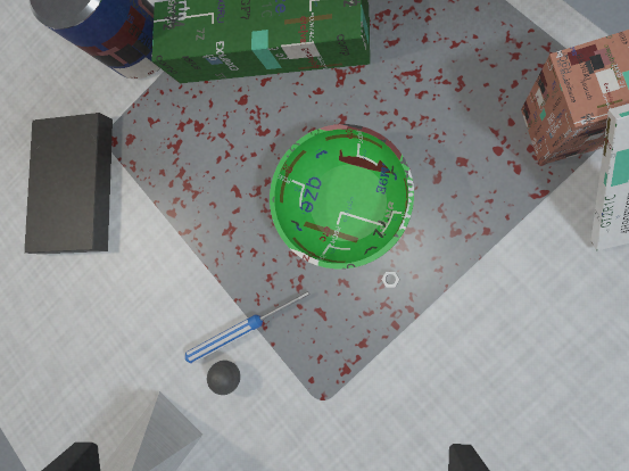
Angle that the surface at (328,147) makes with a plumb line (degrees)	31
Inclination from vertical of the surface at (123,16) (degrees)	0
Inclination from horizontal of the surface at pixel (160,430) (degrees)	90
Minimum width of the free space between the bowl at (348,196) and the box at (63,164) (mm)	182
